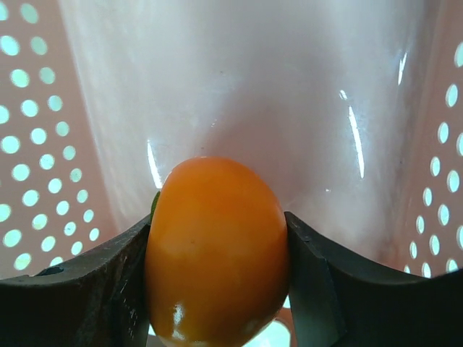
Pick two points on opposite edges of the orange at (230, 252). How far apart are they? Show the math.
Actual span: about 5.4 cm
Edge pixels: (146, 252), (287, 252)
Span in pixels = 287 - 146 = 141 px
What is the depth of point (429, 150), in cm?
12.4
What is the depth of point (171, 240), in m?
0.099
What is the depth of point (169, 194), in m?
0.111
